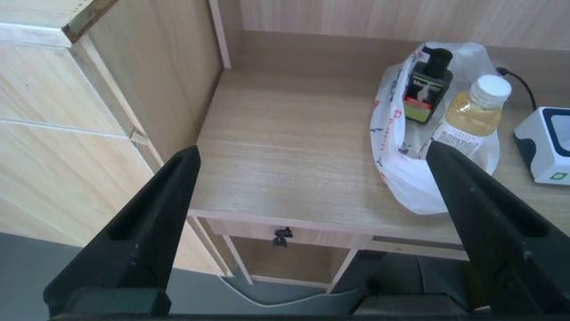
<question>camera to the point at (172,144) distance pls
Answer in a sentence.</question>
<answer>The distance between the lens and the point at (172,144) is 48.7 cm.</answer>
<question>Tell me the distance from the viewpoint to the bag @ (397,152). Tell me briefly.</question>
<answer>The bag @ (397,152) is at a depth of 39.6 cm.</answer>
<question>please estimate depth for the point at (330,94)
Answer in a sentence.</question>
<answer>The distance between the lens and the point at (330,94) is 59.5 cm.</answer>
<question>The point at (25,93) and the point at (519,143): which of them is farther from the lens? Answer in a sentence.</question>
<answer>Between the point at (25,93) and the point at (519,143), the greater distance from the camera belongs to the point at (519,143).</answer>
